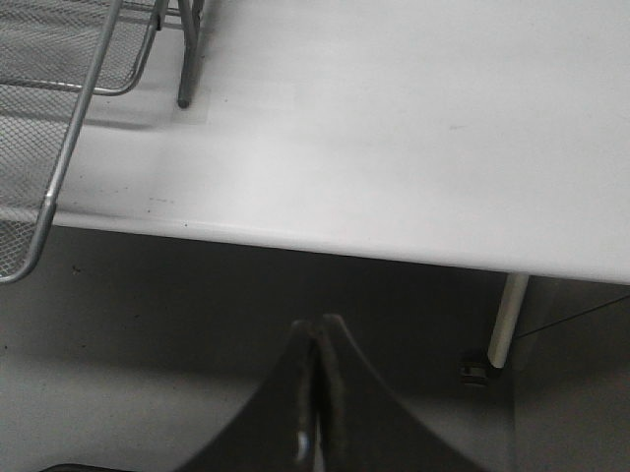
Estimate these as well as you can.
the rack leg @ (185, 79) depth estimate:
0.425 metres.
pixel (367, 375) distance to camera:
0.084 metres.
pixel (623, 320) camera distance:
0.580 metres.
